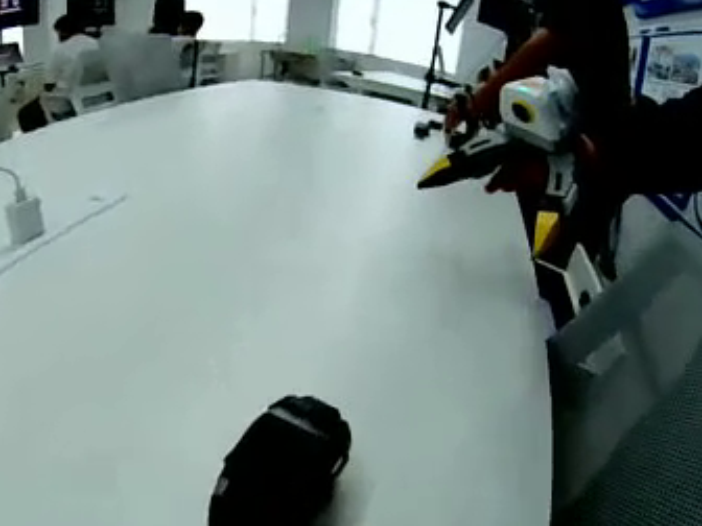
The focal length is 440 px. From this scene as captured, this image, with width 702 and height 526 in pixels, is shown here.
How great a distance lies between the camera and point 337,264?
1.622 feet

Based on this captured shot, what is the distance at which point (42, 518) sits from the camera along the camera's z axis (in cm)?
18.0

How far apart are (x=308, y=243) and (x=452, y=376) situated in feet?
0.799

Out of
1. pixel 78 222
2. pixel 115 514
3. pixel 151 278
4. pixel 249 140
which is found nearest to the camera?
pixel 115 514

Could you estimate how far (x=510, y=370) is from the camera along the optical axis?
0.390 metres

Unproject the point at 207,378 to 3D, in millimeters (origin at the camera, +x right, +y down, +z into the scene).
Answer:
(-105, 85, 309)

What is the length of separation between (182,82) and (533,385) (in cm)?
184.4

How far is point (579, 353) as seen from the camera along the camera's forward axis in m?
0.415

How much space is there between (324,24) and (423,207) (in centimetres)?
527.2

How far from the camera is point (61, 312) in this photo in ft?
1.129

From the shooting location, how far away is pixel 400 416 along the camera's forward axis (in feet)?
1.030

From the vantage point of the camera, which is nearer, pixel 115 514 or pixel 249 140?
pixel 115 514

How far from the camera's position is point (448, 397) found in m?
0.342

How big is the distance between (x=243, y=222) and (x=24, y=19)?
15.236 feet

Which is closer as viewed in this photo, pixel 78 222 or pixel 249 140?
pixel 78 222

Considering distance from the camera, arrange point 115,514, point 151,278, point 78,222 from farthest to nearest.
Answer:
point 78,222 → point 151,278 → point 115,514

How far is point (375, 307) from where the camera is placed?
17.08 inches

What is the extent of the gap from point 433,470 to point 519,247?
46.1 centimetres

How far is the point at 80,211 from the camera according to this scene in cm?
52.7

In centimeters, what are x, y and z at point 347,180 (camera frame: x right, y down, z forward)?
(-0.2, -14.2, 76.3)

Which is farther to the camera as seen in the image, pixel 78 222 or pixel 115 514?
pixel 78 222

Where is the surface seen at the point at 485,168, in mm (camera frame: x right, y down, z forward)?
(148, -107, 466)

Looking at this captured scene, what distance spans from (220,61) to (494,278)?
5409 mm
